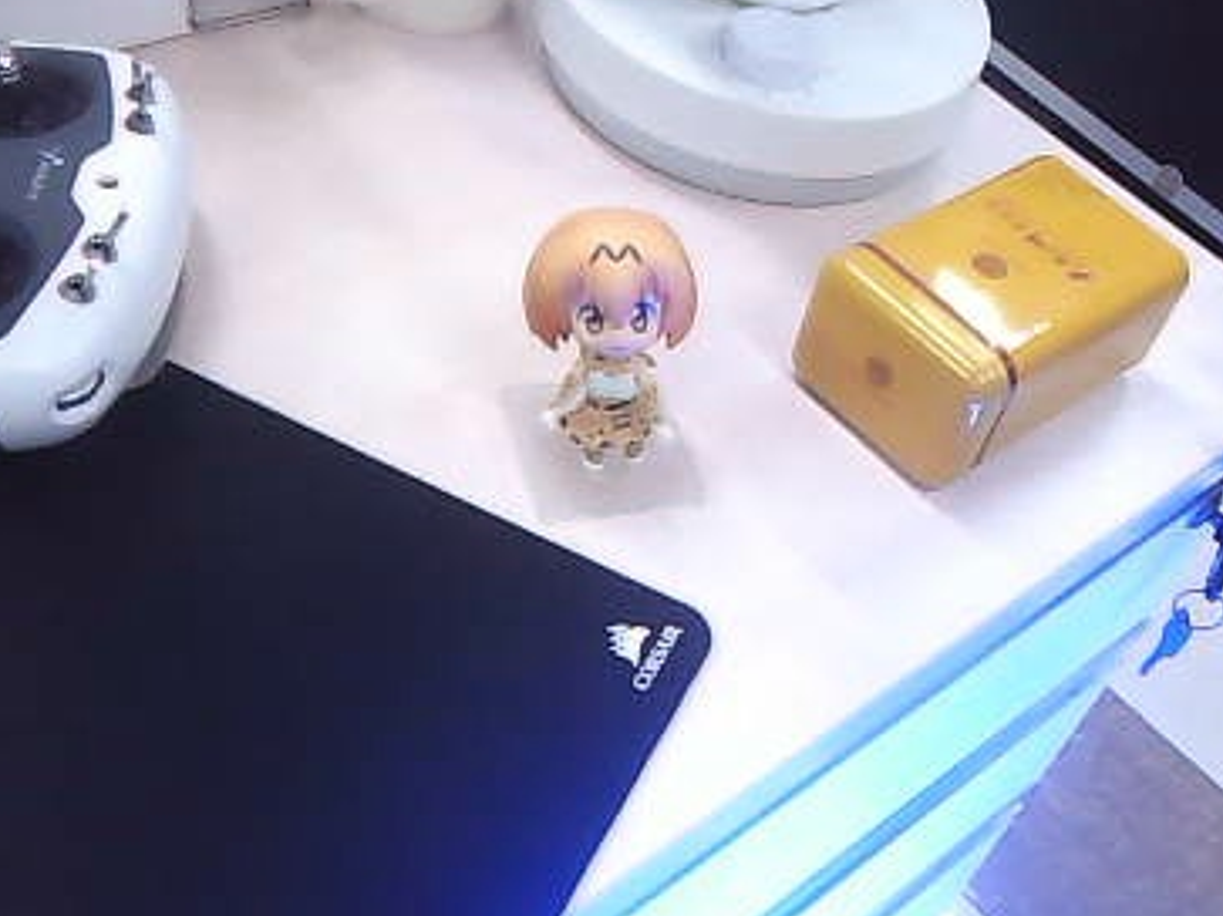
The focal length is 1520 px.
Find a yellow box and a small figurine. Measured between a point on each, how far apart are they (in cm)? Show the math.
Yellow box: at (958, 328), depth: about 54.2 cm
Small figurine: at (611, 287), depth: about 47.5 cm
Difference in the image plane: about 11.9 cm
Depth difference = 54.2 - 47.5 = 6.7 cm
Total distance = sqrt(difference in the image plane^2 + depth difference^2) = sqrt(11.9^2 + 6.7^2) = 13.7 cm
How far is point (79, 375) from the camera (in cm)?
46.0
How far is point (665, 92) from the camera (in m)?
0.63
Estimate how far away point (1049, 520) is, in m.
0.58
